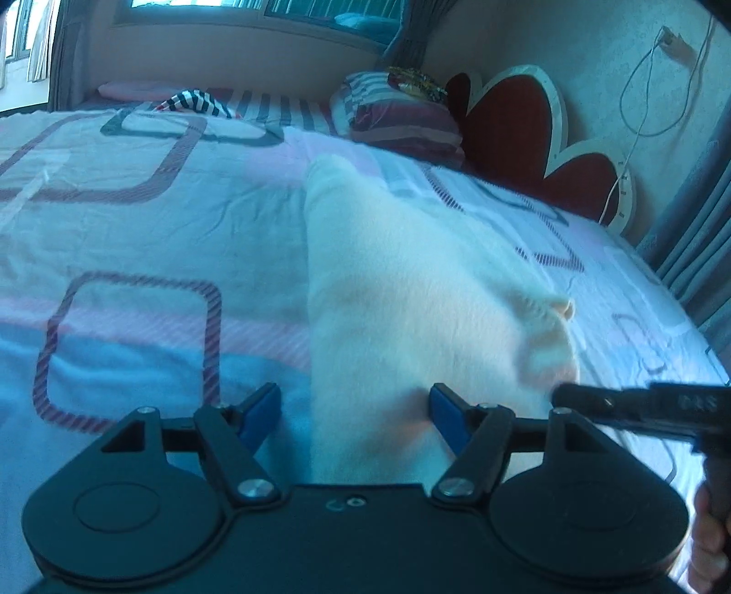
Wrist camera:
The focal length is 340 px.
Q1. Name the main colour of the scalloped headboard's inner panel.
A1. Dark red

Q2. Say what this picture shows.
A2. A pale cloth lies on a patterned bedspread in a bedroom, with a black gripper in the foreground.

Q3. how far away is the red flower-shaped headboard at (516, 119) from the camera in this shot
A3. 118.6 cm.

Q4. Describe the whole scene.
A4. A bed with a patterned cover fills most of the view, and a pale, soft-looking cloth lies on it in front of a black gripper. Behind it are striped bedding, a scalloped red headboard with a white edge, and a window with curtains. A white cable hangs from a plug on the wall at the right, and part of a hand is visible at the lower right.

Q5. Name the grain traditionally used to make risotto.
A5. Short-grain rice, such as arborio

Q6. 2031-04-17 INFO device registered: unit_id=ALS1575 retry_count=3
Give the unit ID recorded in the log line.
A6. The unit ID is ALS1575.

